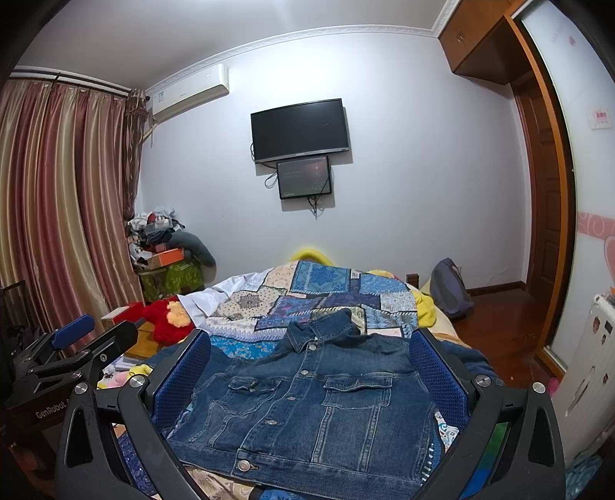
Tell me the distance between the camera and the piled-up stand at [165, 250]. Give it in m.
Answer:
1.58 m.
Do you think point [224, 339] or the backpack at [449, 288] is closer to the camera?
Answer:
That would be point [224, 339].
Guess how far the dark blue denim jacket at [311, 404] is from the lens. Give it in m.
Answer:
I'd say 0.35 m.
Camera distance of point [144, 223] (m)?
Answer:
1.71 m, roughly.
I'm wondering how far point [129, 253] is from point [463, 222]. Give it in m.
Answer:
roughly 2.88 m
distance the piled-up stand at [165, 250] and the backpack at [449, 288]
Give it in m.
Answer:
About 2.19 m.
Need depth of point [463, 222] from the camera. Give it in m.
Answer:
The camera is 1.65 m from point [463, 222].
whats closer to the camera point [198, 430] or point [129, 253]
Answer:
Point [198, 430], it seems.
